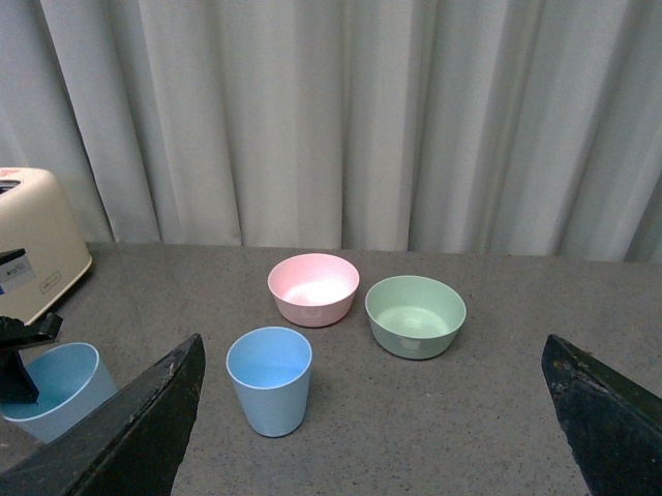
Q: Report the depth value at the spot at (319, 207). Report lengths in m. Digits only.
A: 0.665
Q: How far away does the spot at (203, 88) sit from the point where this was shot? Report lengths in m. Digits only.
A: 0.571
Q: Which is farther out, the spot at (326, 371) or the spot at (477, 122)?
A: spot at (477, 122)
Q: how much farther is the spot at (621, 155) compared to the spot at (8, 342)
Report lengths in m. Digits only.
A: 0.297
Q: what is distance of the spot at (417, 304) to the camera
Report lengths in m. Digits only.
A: 0.552
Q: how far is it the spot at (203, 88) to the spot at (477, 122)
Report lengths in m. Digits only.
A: 0.395
